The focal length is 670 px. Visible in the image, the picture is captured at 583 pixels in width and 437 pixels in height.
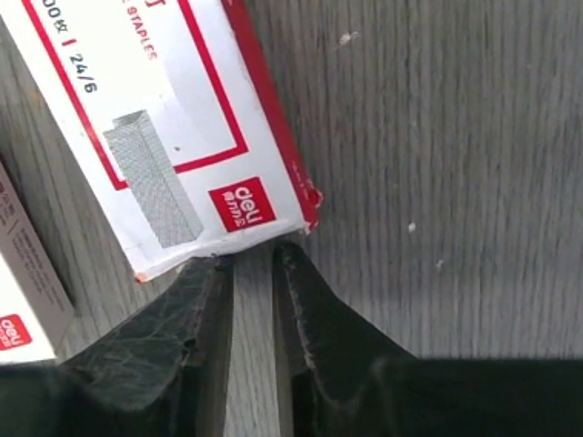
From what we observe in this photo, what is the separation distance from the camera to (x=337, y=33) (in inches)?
4.86

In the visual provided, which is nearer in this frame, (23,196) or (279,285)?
(279,285)

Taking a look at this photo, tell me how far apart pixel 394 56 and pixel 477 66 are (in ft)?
0.05

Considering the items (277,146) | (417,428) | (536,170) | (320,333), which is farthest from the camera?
(536,170)

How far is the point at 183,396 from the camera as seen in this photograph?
0.230ft

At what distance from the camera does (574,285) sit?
15.3 centimetres

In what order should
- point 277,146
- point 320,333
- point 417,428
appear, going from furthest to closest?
1. point 277,146
2. point 320,333
3. point 417,428

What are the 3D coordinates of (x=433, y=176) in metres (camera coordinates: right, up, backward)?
(0.029, 0.009, -0.139)

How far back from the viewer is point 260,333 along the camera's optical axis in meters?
0.16

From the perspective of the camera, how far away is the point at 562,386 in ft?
0.11

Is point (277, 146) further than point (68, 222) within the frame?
No

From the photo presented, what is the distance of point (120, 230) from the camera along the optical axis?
0.13 meters

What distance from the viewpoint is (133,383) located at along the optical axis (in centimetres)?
7.0

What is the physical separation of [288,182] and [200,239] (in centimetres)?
2.1

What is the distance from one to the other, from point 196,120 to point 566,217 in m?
0.08

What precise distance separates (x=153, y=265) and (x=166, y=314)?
0.112ft

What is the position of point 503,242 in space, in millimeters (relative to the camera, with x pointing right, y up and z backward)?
(46, -5, -148)

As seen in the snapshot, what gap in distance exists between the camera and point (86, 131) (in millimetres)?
117

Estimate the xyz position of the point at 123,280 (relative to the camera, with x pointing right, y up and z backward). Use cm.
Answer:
(-3.9, -1.4, -15.6)

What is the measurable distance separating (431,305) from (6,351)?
0.316 feet

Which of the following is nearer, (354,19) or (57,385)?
(57,385)

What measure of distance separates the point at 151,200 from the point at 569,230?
0.09m

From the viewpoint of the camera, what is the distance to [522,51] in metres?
0.12
